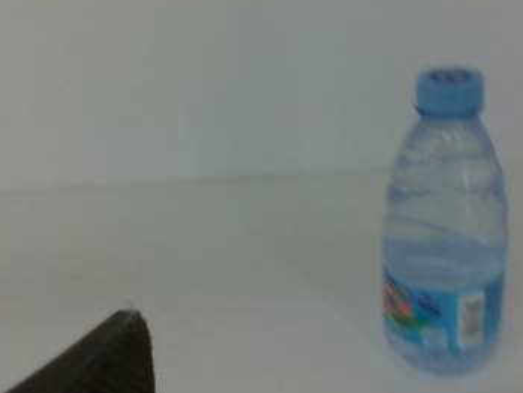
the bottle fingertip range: 21 centimeters.
